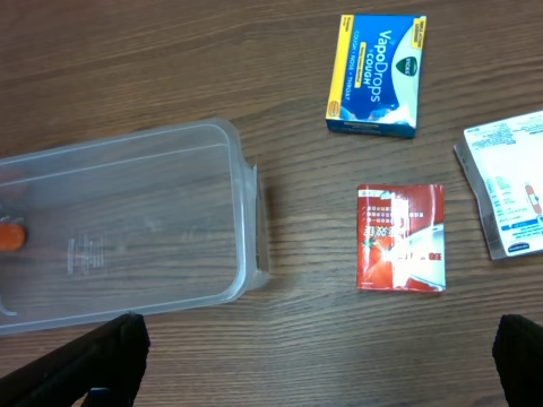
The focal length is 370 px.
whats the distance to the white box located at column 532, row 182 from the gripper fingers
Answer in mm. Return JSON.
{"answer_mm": 258}
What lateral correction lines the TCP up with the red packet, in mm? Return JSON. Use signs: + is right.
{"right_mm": 68}
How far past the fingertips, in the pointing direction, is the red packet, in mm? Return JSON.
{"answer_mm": 186}
